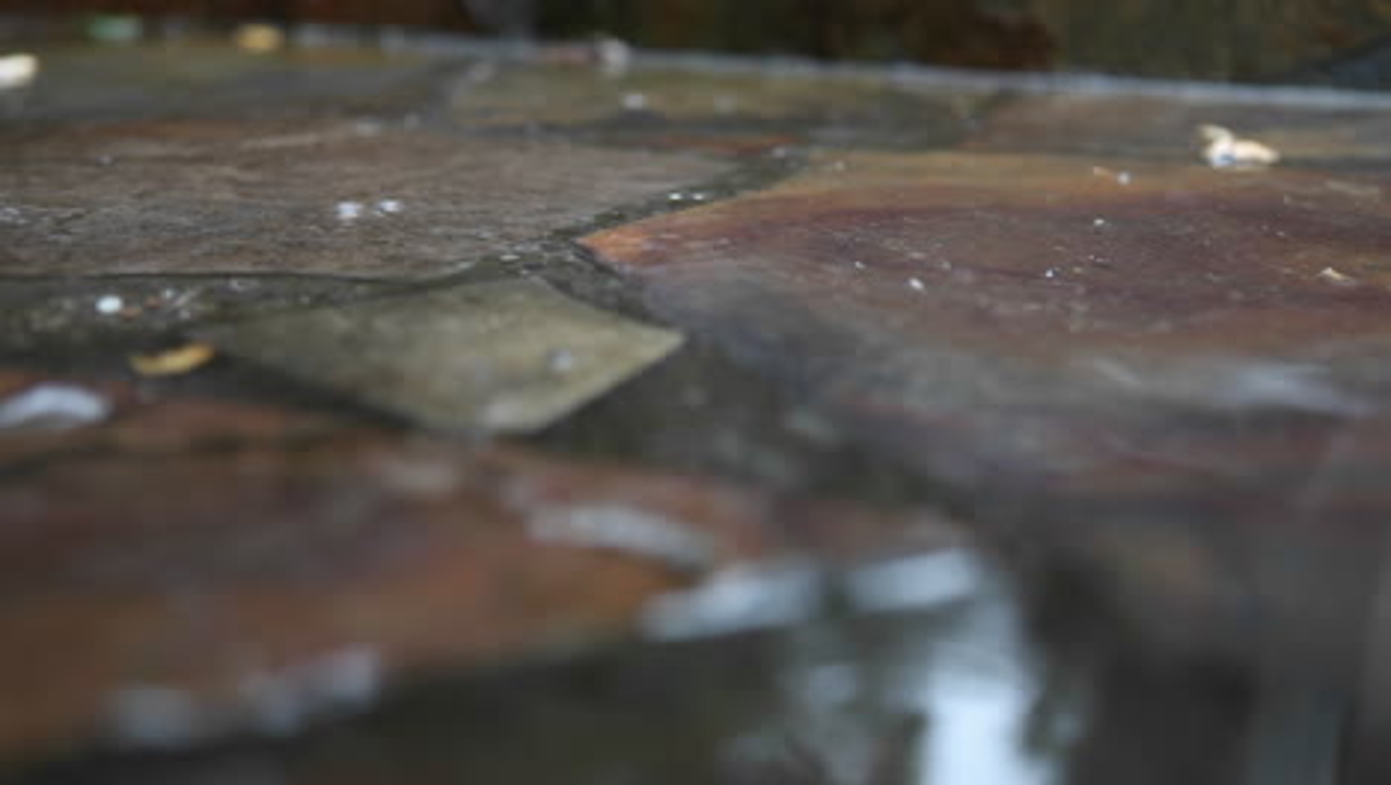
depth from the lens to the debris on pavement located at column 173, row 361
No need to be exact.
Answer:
Roughly 521 millimeters.
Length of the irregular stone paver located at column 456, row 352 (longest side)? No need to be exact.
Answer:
Roughly 131 millimeters.
